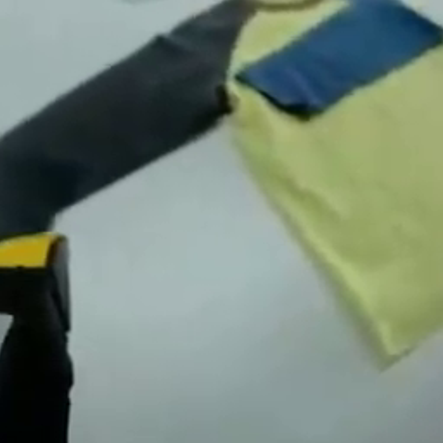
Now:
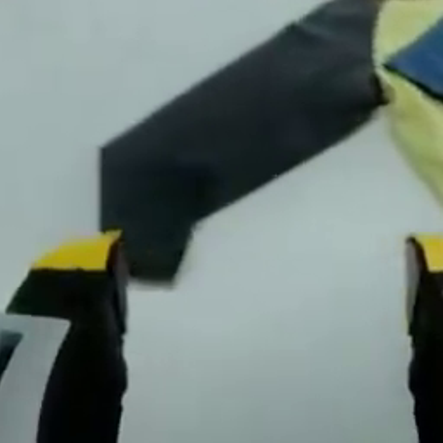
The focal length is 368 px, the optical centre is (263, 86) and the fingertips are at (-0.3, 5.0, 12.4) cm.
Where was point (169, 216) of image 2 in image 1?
[40, 214]
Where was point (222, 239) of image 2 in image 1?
[77, 232]
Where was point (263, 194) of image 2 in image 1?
[113, 192]
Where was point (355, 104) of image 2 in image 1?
[201, 112]
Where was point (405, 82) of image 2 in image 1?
[252, 92]
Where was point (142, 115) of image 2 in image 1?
[26, 114]
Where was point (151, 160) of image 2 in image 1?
[26, 159]
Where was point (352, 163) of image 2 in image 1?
[194, 167]
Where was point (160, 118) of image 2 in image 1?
[36, 121]
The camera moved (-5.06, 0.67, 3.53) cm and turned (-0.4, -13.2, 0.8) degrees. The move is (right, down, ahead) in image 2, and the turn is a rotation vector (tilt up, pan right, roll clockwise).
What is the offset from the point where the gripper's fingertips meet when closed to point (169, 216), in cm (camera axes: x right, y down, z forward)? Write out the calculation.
Match in image 1: (40, 214)
Lens distortion: too large to triangulate
Estimated depth ≈ 21.9 cm
Right of the camera ≈ -6.0 cm
Down from the camera ≈ 8.3 cm
From the fingertips = (right, down, depth) - fingertips = (-6.0, 8.3, 21.9) - (-0.3, 5.0, 12.4) = (-5.7, 3.3, 9.5) cm
Is that point where the fingertips would close? no
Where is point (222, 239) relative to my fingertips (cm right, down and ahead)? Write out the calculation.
Match in image 1: (77, 232)
Lens distortion: too large to triangulate
Estimated depth ≈ 20.7 cm
Right of the camera ≈ -2.5 cm
Down from the camera ≈ 9.2 cm
From the fingertips = (right, down, depth) - fingertips = (-2.5, 9.2, 20.7) - (-0.3, 5.0, 12.4) = (-2.2, 4.2, 8.3) cm
Is that point where the fingertips would close? no
